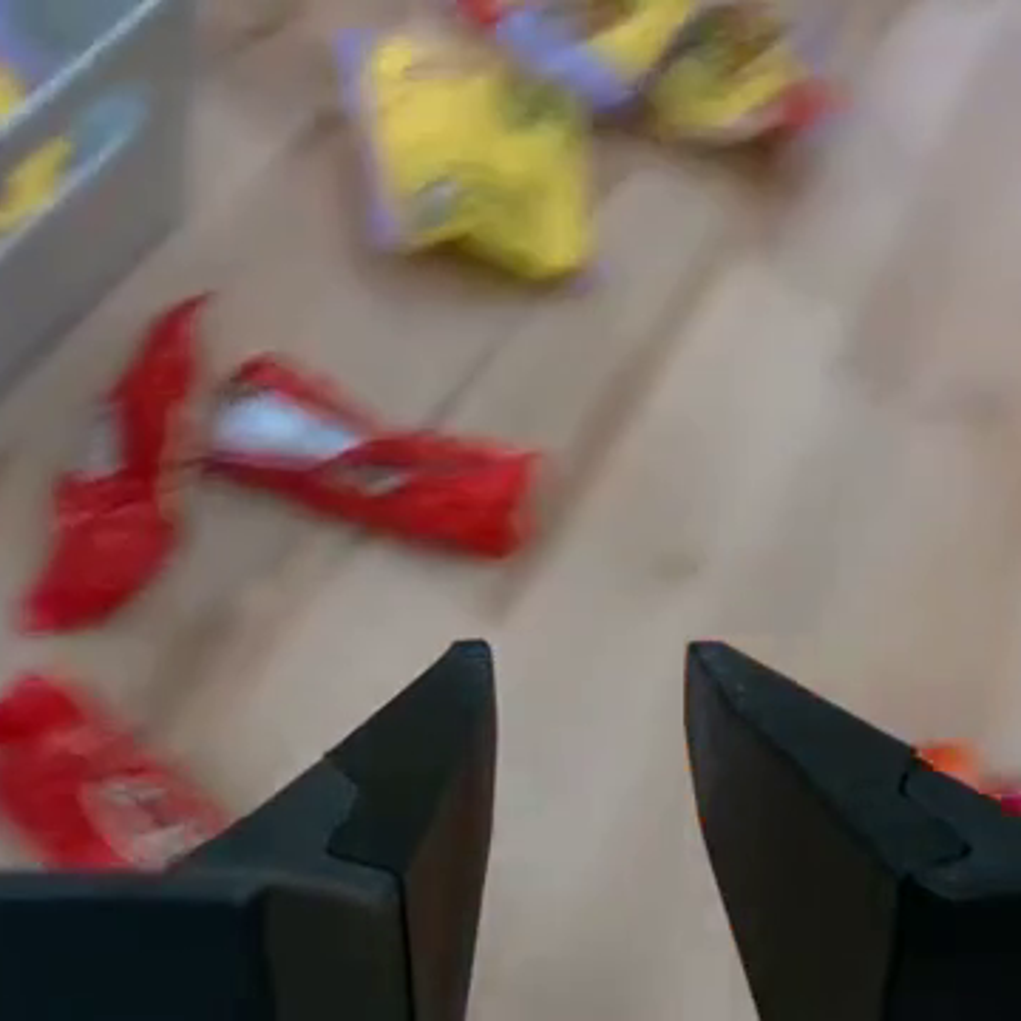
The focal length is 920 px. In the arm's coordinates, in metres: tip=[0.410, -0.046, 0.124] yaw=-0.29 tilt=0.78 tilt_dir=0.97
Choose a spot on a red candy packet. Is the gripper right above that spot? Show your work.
Red candy packet: pixel (429, 486)
Spot straight below the gripper: (403, 787)
Gap right in the picture ≈ 0.000 m
Gap up in the picture ≈ 0.071 m
Picture right, in the arm's axes = (cos(yaw), sin(yaw)) = (cos(-0.29), sin(-0.29)) = (0.958, -0.286)
Picture up, in the arm's axes = (-sin(yaw), cos(yaw)) = (0.286, 0.958)
Move = gap right · picture right + gap up · picture up = 0.000 · (0.958, -0.286) + 0.071 · (0.286, 0.958) = (0.020, 0.068) m
New position = tip + move = (0.410, -0.046) + (0.020, 0.068) = (0.430, 0.022) m
Distance to move = √(0.020² + 0.068²) = 0.071 m
Lined up (within 0.02 m)? 0.071 ≥ 0.02, so no
